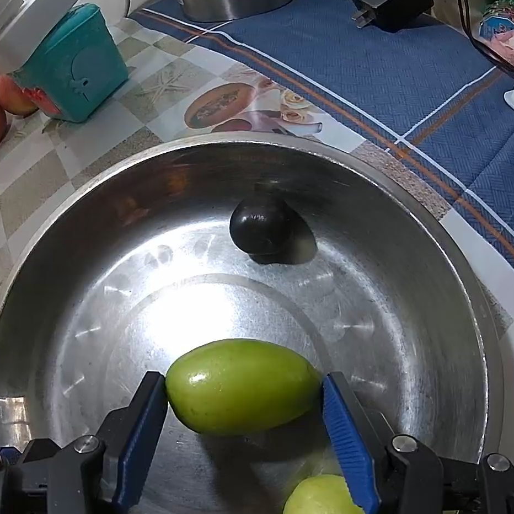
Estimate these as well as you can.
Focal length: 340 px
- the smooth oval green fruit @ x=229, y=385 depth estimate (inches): 4
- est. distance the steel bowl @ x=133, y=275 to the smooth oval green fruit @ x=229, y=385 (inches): 4
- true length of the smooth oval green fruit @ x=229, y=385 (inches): 2
